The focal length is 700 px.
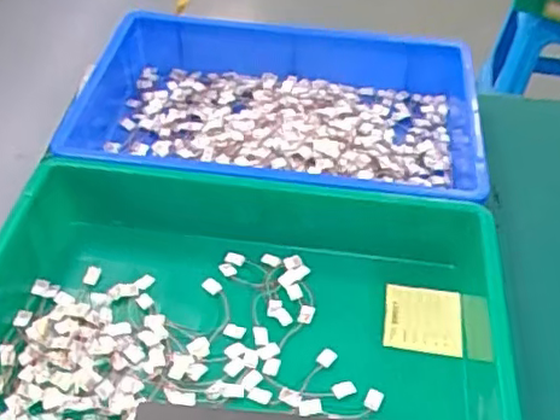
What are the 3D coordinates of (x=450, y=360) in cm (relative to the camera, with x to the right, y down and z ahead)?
(15.1, 13.3, 61.8)

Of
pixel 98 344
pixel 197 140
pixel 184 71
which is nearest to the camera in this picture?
pixel 98 344

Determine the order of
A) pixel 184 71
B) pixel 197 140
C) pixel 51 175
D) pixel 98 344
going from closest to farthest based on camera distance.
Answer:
pixel 98 344 → pixel 51 175 → pixel 197 140 → pixel 184 71

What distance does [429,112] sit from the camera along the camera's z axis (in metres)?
0.86

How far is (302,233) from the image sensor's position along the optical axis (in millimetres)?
686

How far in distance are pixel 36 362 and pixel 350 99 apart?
471 mm

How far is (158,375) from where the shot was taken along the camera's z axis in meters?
0.59

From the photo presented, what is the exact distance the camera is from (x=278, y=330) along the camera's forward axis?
63.2 cm

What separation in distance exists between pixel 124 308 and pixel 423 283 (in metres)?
0.29

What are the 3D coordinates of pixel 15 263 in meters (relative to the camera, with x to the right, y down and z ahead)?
(-0.250, 0.051, 0.658)

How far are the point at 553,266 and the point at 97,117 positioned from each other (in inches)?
26.38

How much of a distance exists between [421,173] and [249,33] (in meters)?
0.26

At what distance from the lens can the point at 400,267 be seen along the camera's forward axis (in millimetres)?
696

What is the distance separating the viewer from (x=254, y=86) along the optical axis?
863 mm

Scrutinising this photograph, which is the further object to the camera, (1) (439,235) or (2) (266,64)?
(2) (266,64)

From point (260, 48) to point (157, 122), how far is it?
0.501 feet

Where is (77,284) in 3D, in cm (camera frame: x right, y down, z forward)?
(-19.1, 7.0, 65.7)

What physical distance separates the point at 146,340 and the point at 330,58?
0.42 m

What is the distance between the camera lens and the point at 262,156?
2.438 ft

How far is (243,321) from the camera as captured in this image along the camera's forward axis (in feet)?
2.07

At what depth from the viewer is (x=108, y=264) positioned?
66.9 cm

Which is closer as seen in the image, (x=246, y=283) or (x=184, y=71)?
(x=246, y=283)

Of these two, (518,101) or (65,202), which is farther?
(518,101)
